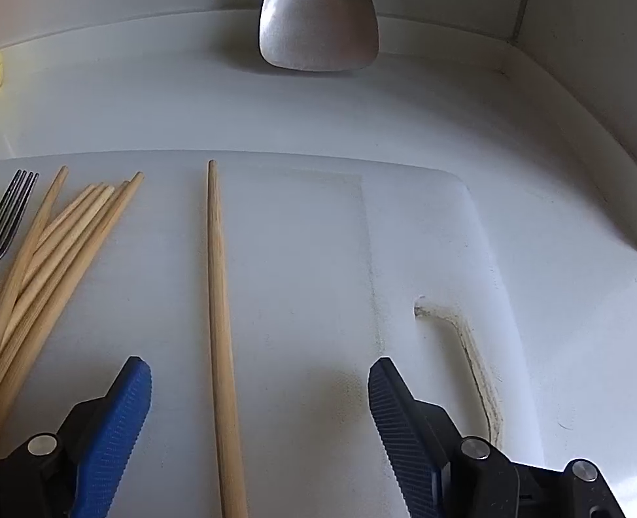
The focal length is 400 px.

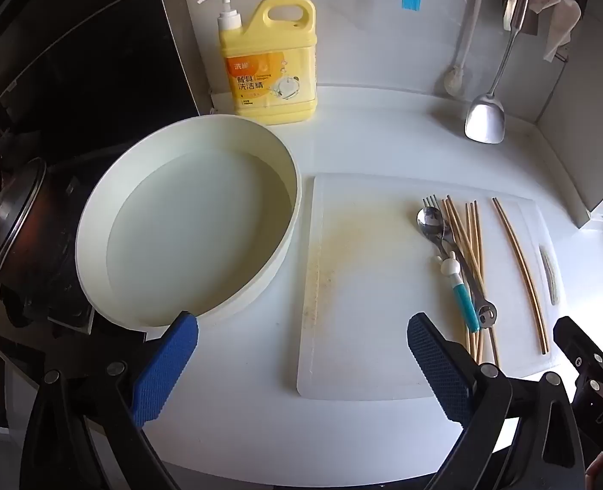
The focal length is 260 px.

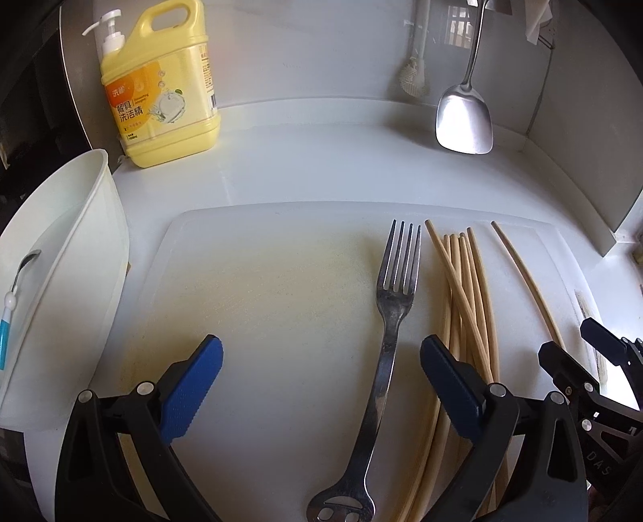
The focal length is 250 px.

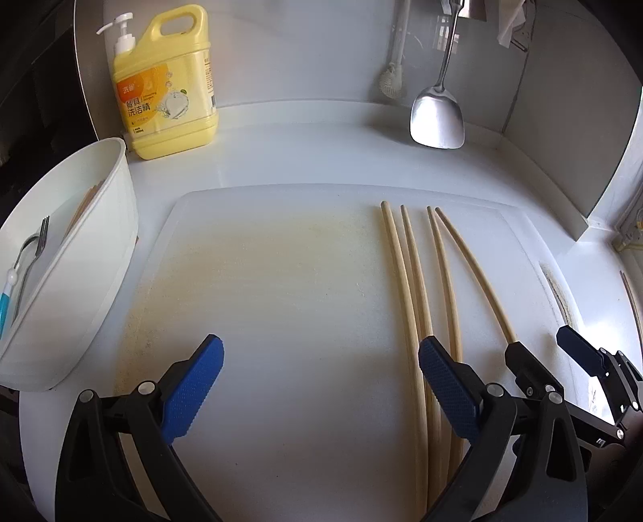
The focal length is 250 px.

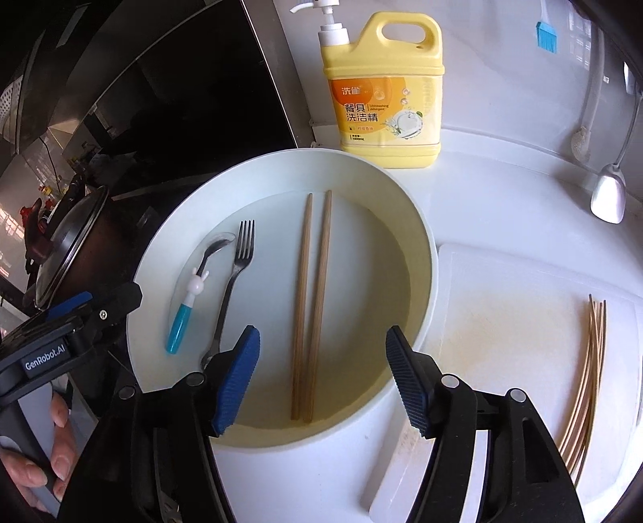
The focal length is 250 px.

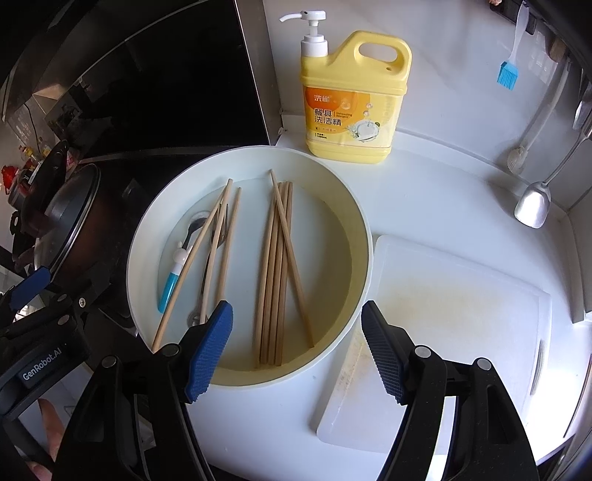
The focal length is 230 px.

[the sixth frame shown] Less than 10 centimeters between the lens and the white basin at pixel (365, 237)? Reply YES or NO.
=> NO.
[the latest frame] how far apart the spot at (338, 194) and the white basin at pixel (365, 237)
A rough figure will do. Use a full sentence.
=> A straight line from the spot at (338, 194) to the white basin at pixel (365, 237) would be 7 centimeters long.
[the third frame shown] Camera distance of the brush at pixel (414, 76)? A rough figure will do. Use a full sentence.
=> The camera is separated from the brush at pixel (414, 76) by 24 centimeters.
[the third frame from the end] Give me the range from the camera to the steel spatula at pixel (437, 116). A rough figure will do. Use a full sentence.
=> The photo places the steel spatula at pixel (437, 116) at a depth of 27 centimeters.
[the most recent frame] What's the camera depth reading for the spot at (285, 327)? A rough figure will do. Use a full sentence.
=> Judging by eye, the spot at (285, 327) is 24 centimeters from the camera.
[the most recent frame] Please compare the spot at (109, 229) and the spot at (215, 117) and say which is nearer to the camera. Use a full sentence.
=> Between the spot at (109, 229) and the spot at (215, 117), the one closer to the camera is the spot at (109, 229).
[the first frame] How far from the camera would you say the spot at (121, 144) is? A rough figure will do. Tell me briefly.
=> The depth of the spot at (121, 144) is 22 centimeters.
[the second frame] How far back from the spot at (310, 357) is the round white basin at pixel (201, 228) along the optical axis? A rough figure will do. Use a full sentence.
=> From the camera, the round white basin at pixel (201, 228) is more distant than the spot at (310, 357) by 6 centimeters.
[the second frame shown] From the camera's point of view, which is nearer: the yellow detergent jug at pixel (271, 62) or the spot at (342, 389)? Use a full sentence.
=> Depth-wise, of the yellow detergent jug at pixel (271, 62) and the spot at (342, 389), the nearer is the spot at (342, 389).
